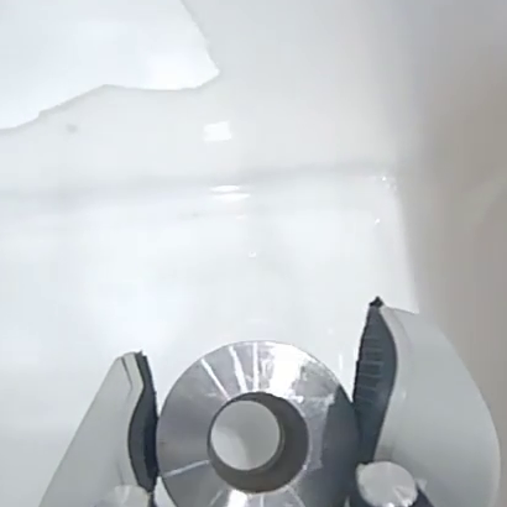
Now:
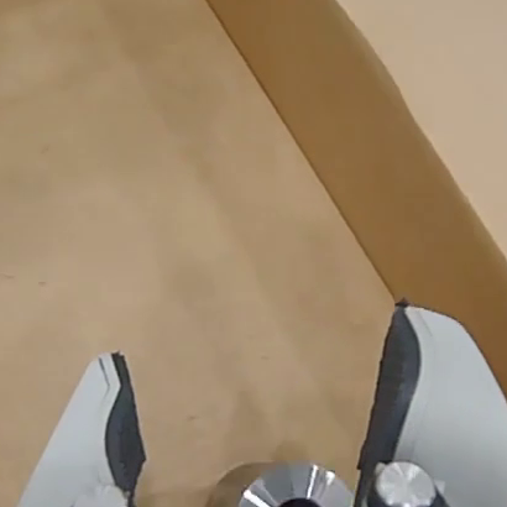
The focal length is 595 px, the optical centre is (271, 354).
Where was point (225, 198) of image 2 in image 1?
out of view
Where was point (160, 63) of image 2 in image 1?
out of view
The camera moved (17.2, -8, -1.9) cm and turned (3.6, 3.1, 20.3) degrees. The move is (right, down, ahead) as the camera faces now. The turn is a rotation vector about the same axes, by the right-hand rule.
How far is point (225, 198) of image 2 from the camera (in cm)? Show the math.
Match in image 1: out of view, so can't triangulate
Depth by eye ≈ 23.7 cm
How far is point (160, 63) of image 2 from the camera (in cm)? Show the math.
Match in image 1: out of view, so can't triangulate
Depth by eye ≈ 24.7 cm
